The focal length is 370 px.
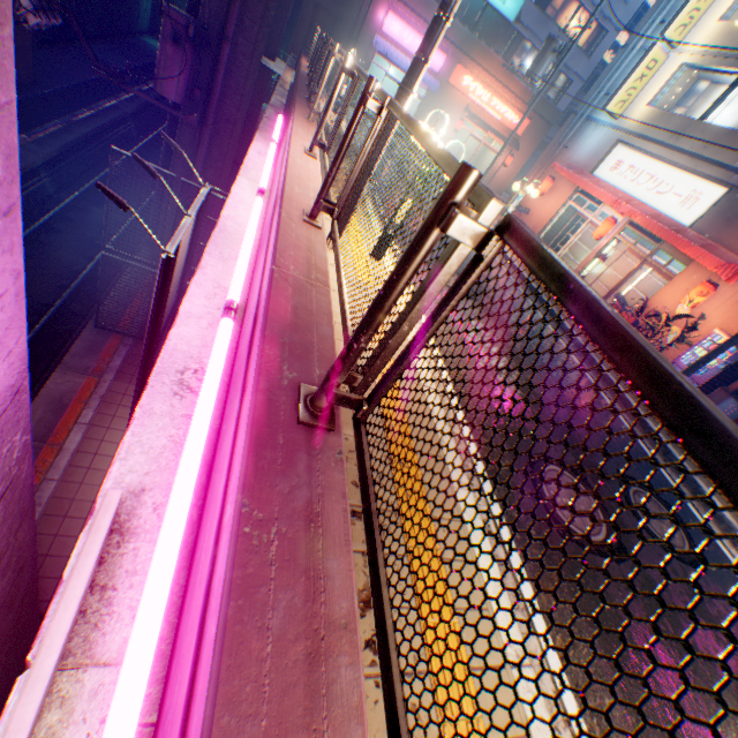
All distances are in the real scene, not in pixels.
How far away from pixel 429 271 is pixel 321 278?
155cm

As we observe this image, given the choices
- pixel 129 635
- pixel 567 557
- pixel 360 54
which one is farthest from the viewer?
pixel 360 54

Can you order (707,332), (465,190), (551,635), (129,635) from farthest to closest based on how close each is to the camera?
1. (707,332)
2. (551,635)
3. (129,635)
4. (465,190)

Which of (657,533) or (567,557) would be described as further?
(657,533)

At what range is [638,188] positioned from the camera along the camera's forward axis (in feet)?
49.8

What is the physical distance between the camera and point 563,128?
19734 mm

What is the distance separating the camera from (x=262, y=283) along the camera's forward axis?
2.98 meters

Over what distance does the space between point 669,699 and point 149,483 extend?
2.22 metres

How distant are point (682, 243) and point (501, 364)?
10047mm

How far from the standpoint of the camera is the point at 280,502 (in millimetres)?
1497

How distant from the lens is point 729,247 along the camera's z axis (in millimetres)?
11844

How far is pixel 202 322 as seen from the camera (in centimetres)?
310

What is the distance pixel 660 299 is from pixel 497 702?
52.5 feet

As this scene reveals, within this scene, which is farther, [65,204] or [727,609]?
[65,204]

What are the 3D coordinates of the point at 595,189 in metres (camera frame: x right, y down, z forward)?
(9.54, -7.55, 15.54)

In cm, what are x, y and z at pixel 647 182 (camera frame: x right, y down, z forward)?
(1123, -751, 1488)

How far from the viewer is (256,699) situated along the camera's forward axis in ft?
3.44

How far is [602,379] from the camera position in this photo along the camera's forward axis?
9242 millimetres

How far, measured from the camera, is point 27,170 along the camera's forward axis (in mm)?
13414

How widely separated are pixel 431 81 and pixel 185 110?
21.5m

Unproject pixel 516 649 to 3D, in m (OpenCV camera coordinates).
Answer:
(1.08, 2.06, 2.71)

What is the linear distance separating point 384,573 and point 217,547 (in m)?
0.69

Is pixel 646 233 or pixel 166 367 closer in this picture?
pixel 166 367
